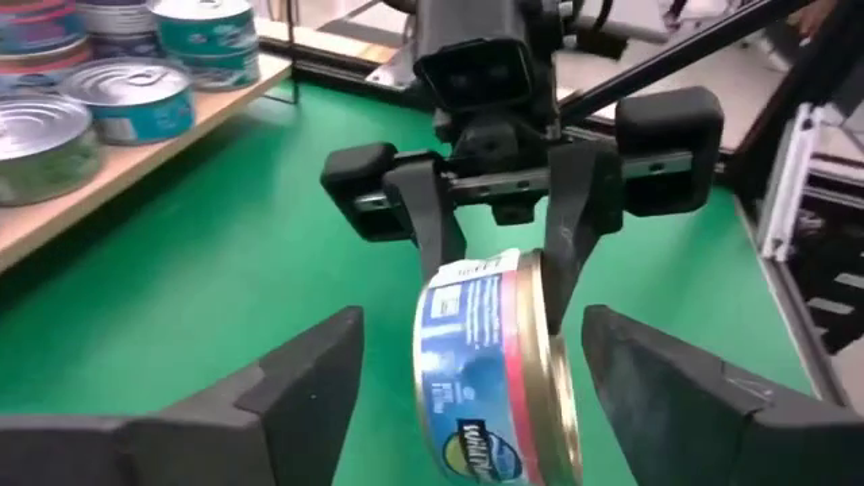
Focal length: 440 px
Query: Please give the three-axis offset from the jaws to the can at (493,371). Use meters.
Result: 0.007m right, 0.023m down and 0.012m forward in the gripper frame.
